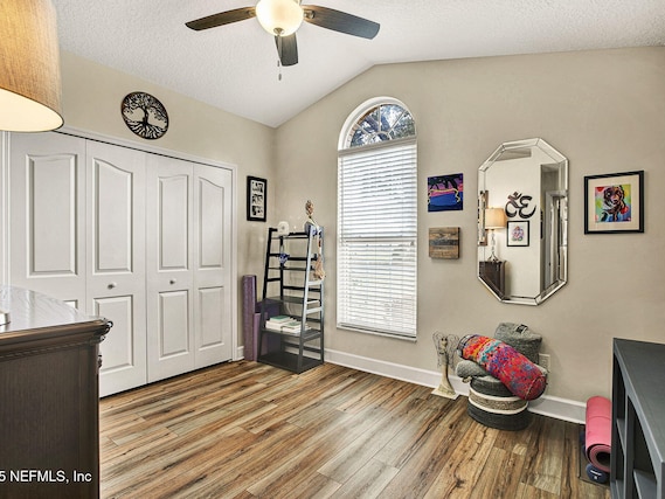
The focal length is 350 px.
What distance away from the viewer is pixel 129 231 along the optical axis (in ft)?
9.60

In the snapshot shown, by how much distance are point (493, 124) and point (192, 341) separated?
10.6 feet

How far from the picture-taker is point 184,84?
10.2 ft

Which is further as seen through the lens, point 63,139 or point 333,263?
point 333,263

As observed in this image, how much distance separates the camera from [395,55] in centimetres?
301

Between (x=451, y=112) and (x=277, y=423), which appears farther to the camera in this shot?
(x=451, y=112)

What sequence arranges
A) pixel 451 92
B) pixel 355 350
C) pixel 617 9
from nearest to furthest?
1. pixel 617 9
2. pixel 451 92
3. pixel 355 350

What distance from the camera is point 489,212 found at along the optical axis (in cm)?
274

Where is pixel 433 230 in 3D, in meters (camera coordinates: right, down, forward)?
(0.86, -0.16, 3.01)

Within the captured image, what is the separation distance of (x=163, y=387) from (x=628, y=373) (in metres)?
3.14

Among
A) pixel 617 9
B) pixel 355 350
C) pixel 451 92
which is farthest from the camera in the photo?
pixel 355 350

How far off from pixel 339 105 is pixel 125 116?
6.34 feet

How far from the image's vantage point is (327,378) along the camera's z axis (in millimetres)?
3258

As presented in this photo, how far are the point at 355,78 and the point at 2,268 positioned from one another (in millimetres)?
3201

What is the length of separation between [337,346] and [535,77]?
289 centimetres

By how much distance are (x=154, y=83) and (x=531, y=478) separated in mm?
3843

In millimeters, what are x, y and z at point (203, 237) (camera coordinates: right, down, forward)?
(-1240, -113, 3427)

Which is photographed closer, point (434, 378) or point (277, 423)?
point (277, 423)

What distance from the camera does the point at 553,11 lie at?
203cm

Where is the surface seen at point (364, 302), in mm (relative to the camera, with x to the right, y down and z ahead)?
(315, 522, 3502)

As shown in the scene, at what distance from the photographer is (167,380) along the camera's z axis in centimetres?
316

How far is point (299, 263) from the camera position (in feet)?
12.7

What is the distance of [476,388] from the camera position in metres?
2.43
